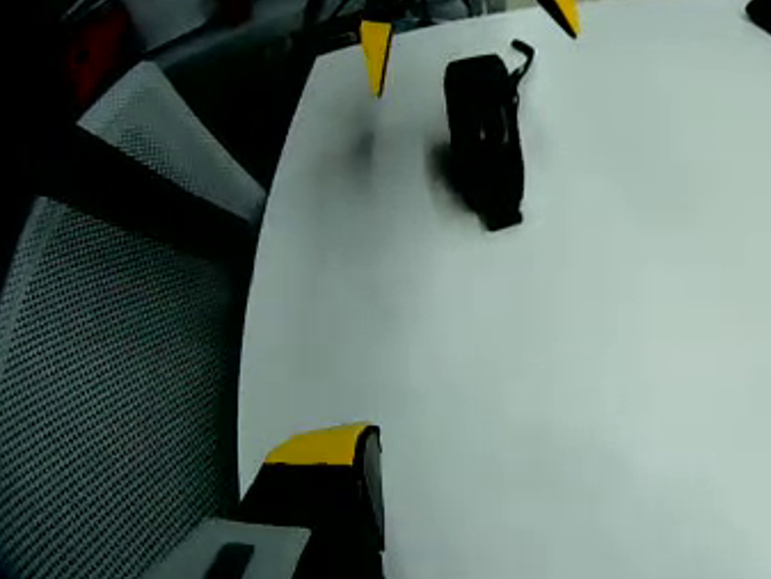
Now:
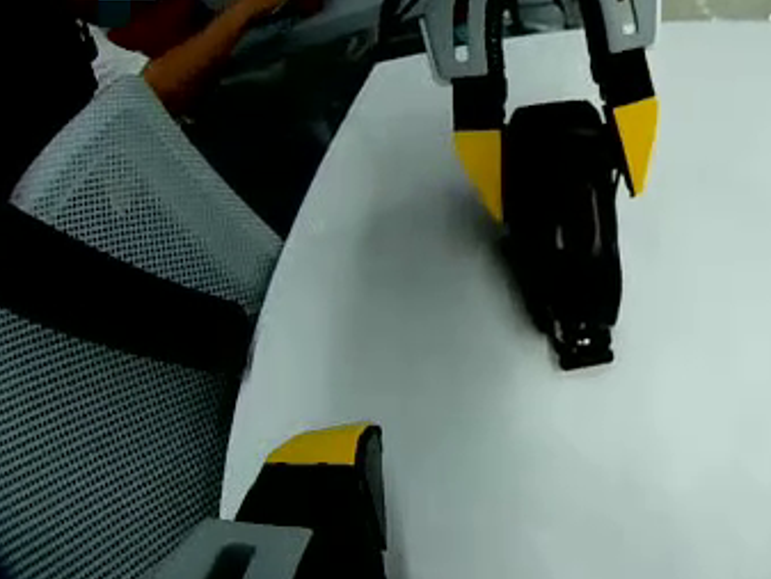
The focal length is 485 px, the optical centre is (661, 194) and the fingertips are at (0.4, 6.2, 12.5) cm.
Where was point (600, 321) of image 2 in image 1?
[515, 194]
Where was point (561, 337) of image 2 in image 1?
[486, 219]
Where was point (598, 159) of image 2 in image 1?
[505, 90]
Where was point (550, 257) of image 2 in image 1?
[475, 153]
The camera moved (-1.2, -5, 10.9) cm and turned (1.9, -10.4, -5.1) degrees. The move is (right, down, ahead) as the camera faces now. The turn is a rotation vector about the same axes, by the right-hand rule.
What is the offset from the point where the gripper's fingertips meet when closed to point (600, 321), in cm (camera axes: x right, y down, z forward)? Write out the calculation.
Same point in image 1: (515, 194)
Lens distortion: small
Corrected for the turn = (515, 194) rotated by (-1.9, 10.4, 5.1) degrees = (607, 201)
Shift in y = 201 - 321 = -120 px
Pixels from centre = 201 - 194 = 7 px
Depth = (focal length · move down - pixels from centre · move ahead) / shift = (485 · (-5) - 7 · 10.9) / (-120) = (-2425 - 76.3) / (-120) = -2501.3 / (-120) = 20.8 cm
Right of the camera ≈ -2.7 cm
Down from the camera ≈ 5.6 cm
From the fingertips = (right, down, depth) - fingertips = (-2.7, 5.6, 20.8) - (0.4, 6.2, 12.5) = (-3.1, -0.6, 8.3) cm
Would closing now pinch that exact spot? no
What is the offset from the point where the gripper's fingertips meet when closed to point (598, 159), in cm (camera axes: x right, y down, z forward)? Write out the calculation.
Same point in image 1: (505, 90)
Lens distortion: too large to triangulate
Estimated depth ≈ 18.6 cm
Right of the camera = (x - centre x) · depth / focal length = (598 - 661) · 18.6 / 485 = -2.4 cm
Down from the camera = (y - centre y) · depth / focal length = (159 - 194) · 18.6 / 485 = -1.3 cm
From the fingertips = (right, down, depth) - fingertips = (-2.4, -1.3, 18.6) - (0.4, 6.2, 12.5) = (-2.8, -7.5, 6.1) cm
Would closing now pinch that exact spot? no
